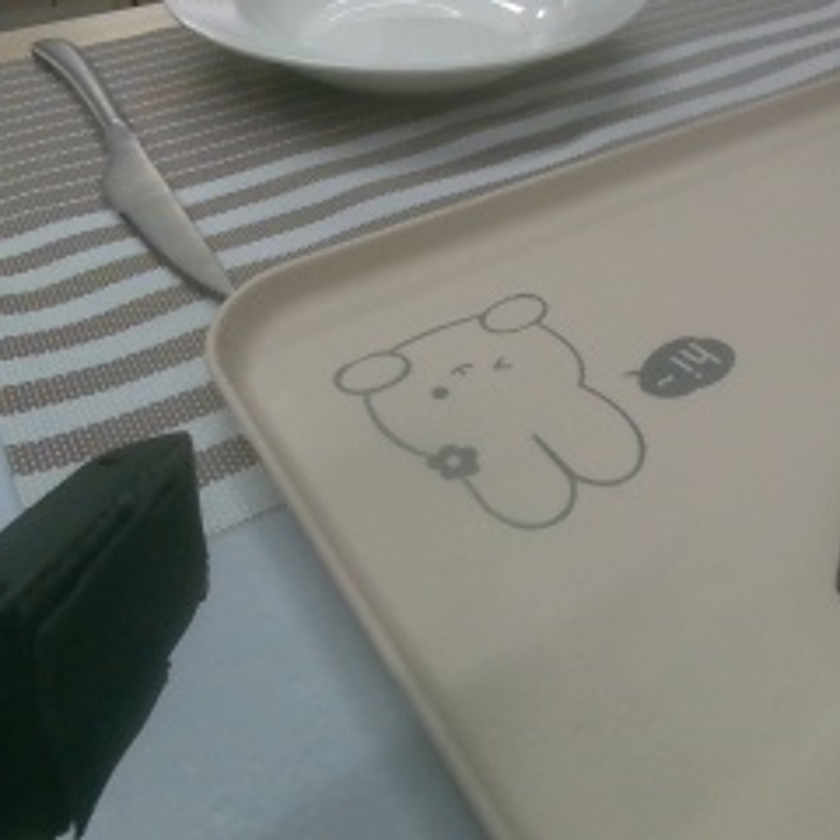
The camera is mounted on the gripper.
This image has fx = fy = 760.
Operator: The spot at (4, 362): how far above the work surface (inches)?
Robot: ~0 inches
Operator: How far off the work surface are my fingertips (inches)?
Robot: ~2 inches
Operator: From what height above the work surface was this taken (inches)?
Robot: ~6 inches
